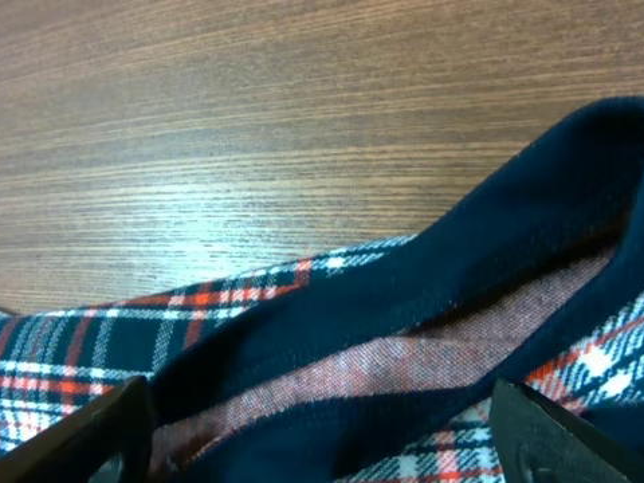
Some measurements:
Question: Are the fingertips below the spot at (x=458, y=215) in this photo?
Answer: Yes.

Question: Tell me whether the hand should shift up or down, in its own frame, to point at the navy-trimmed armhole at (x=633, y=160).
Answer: You'd move up.

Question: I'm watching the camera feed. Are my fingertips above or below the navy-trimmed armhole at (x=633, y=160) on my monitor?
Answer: In the image, the fingertips are below the navy-trimmed armhole at (x=633, y=160).

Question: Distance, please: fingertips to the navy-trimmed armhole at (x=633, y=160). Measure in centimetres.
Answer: Estimated at 9.6 centimetres.

